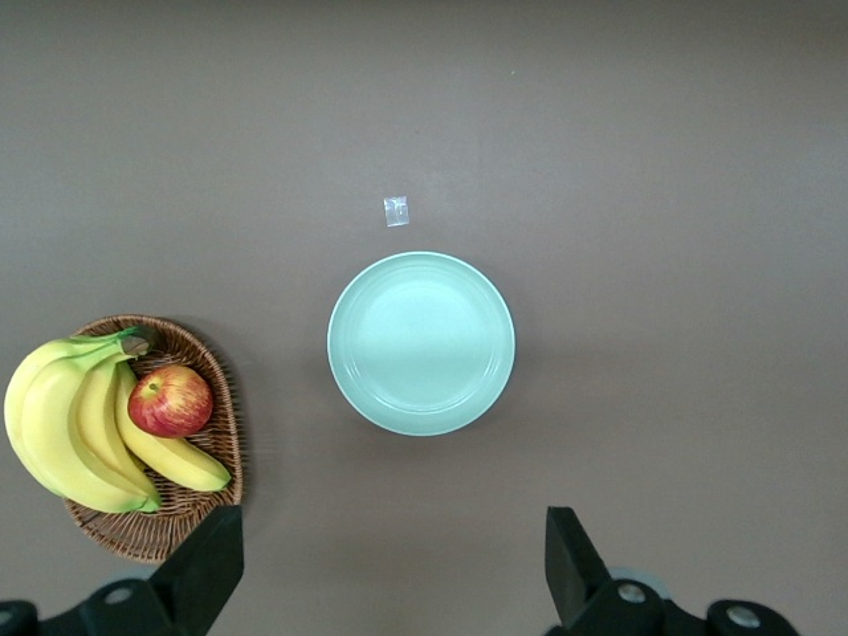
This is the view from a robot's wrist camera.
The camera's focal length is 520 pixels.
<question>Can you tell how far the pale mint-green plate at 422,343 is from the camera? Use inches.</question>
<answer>Around 22.1 in.</answer>
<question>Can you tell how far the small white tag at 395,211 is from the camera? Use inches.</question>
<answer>Around 21.6 in.</answer>
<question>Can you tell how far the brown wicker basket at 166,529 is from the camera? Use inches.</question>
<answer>Around 23.0 in.</answer>
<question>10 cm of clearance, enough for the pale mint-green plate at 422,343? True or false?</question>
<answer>False.</answer>
